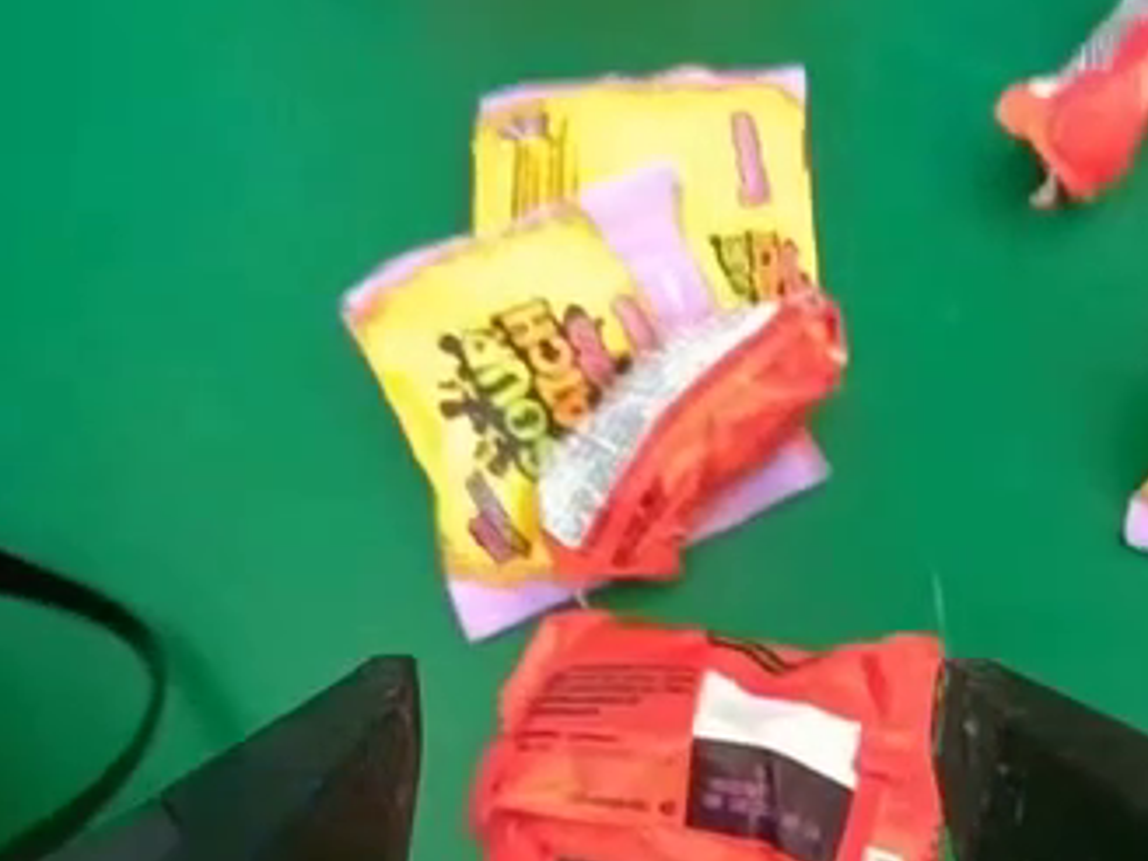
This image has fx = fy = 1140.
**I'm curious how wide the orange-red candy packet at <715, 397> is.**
Approximately 2.9 cm.

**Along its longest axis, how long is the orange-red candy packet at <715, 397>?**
Approximately 7.4 cm.

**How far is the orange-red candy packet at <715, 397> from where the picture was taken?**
Approximately 21.3 cm.

